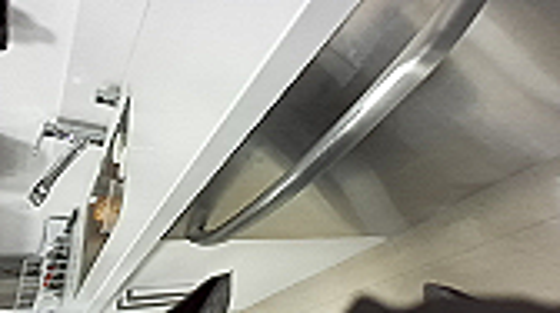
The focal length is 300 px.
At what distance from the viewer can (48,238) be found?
1.679 meters

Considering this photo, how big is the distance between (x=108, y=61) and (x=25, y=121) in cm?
47.8

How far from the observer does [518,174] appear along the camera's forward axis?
0.800 m

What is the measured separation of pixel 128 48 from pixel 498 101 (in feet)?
3.248

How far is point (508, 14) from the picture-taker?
0.975 ft

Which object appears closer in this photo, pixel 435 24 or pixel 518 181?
pixel 435 24

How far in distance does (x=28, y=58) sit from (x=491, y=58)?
1227 millimetres

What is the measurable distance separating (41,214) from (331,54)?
1.998m

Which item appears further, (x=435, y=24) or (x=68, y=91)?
(x=68, y=91)

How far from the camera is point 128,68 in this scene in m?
1.001

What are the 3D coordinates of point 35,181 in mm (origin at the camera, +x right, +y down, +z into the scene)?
(-1165, 120, 1434)

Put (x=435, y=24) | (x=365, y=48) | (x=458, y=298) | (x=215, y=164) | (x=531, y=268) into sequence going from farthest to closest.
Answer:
(x=531, y=268) → (x=215, y=164) → (x=365, y=48) → (x=435, y=24) → (x=458, y=298)

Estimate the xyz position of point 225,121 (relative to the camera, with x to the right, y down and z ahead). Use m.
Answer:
(-0.053, -0.034, 0.294)

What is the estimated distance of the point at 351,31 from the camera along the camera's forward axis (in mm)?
251

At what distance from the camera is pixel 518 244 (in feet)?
2.535

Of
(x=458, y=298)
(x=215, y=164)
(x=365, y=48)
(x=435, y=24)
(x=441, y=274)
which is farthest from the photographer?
(x=441, y=274)

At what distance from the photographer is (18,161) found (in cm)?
131.2

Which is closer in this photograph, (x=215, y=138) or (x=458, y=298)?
(x=458, y=298)

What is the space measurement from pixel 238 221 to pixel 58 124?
3.718 ft

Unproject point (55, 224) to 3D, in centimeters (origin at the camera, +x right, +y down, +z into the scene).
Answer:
(-124.6, 38.2, 167.1)

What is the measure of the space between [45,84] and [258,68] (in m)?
1.137

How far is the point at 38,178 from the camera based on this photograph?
1417 millimetres

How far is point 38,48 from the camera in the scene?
0.939m
